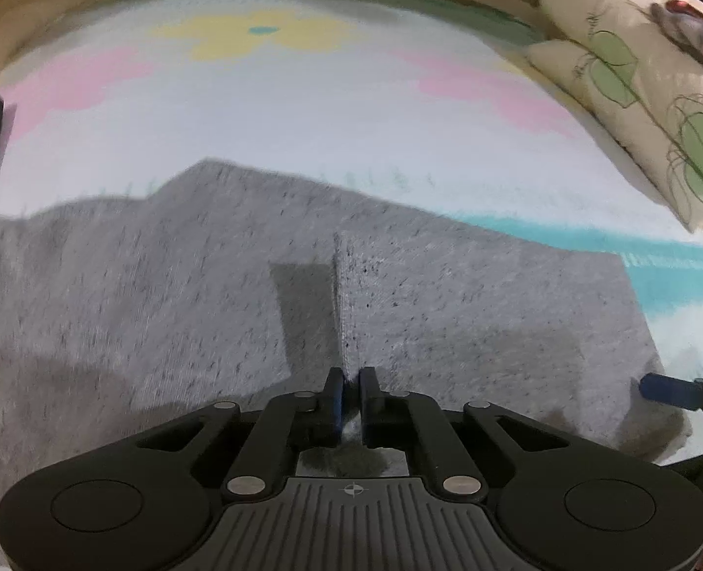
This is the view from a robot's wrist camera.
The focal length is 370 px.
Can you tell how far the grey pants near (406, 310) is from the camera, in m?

About 0.17 meters

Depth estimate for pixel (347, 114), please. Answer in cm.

About 33 centimeters

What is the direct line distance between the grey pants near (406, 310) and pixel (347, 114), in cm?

About 25 centimeters

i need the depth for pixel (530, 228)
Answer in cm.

About 29 centimeters

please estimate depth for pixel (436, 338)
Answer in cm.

About 16 centimeters

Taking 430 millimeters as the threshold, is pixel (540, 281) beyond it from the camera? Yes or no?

No

